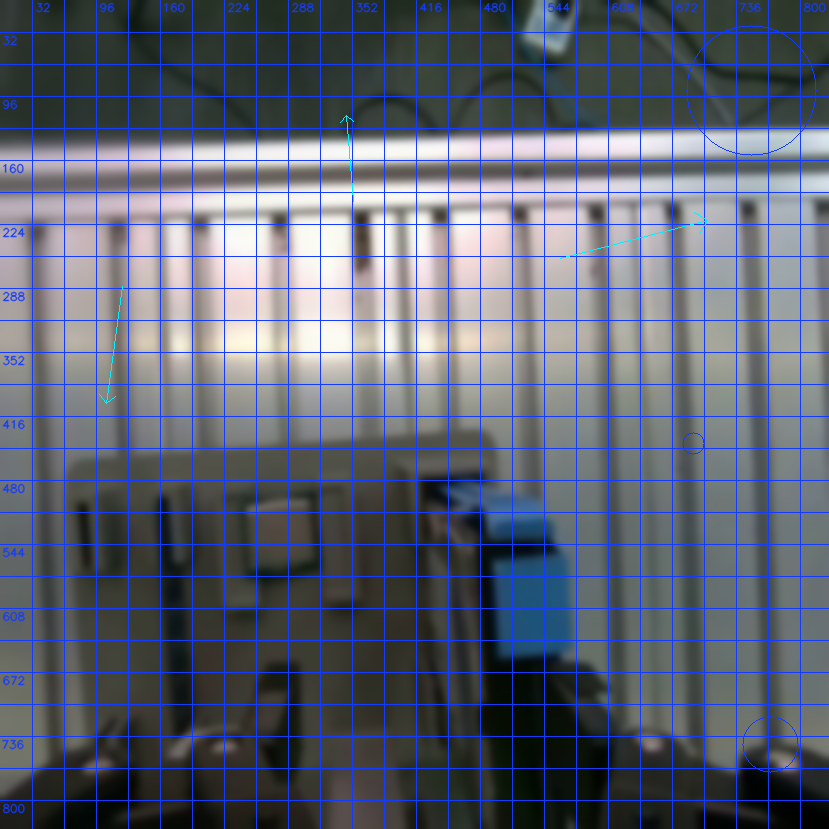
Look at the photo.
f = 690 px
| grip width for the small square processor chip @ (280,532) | 31 mm |
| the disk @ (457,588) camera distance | 212 mm |
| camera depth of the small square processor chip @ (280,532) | 320 mm |
